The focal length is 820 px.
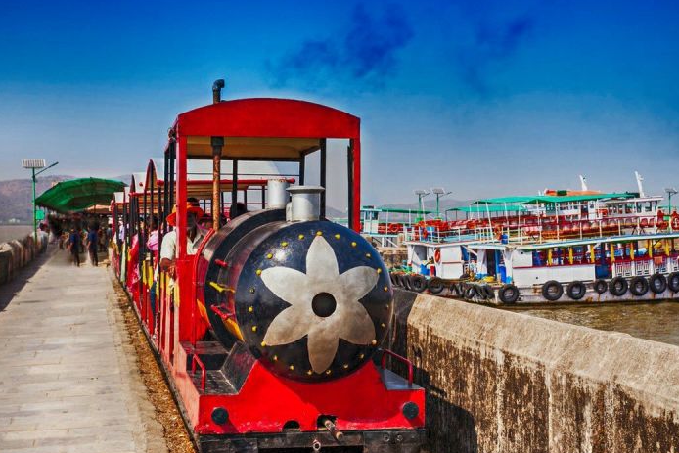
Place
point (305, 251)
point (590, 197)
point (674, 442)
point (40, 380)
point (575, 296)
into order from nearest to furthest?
1. point (674, 442)
2. point (305, 251)
3. point (40, 380)
4. point (575, 296)
5. point (590, 197)

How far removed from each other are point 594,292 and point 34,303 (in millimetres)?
24306

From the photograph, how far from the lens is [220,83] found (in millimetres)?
9116

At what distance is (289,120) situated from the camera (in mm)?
7374

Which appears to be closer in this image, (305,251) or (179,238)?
(305,251)

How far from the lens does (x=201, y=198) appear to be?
12.8m

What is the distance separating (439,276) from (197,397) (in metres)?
35.3

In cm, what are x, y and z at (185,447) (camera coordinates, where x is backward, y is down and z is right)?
(-752, 204, -142)

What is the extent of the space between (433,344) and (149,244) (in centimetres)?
557

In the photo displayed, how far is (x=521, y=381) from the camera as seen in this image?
5.96 m

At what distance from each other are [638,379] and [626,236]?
35.2 meters

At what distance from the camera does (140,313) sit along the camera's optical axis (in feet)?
47.3

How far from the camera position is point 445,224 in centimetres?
4684

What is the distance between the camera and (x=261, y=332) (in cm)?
582

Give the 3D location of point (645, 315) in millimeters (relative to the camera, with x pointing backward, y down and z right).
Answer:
(-32843, 3643, 12533)

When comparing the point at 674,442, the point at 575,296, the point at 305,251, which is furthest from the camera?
the point at 575,296

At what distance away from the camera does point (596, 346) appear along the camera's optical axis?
5.26m

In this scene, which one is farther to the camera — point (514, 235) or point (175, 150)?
point (514, 235)

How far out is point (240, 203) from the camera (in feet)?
30.1

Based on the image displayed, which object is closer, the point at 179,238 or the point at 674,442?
the point at 674,442

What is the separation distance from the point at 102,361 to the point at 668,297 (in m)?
31.4

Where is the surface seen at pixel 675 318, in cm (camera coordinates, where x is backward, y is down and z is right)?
(-3193, 366, 1342)

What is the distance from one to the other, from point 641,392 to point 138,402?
615cm
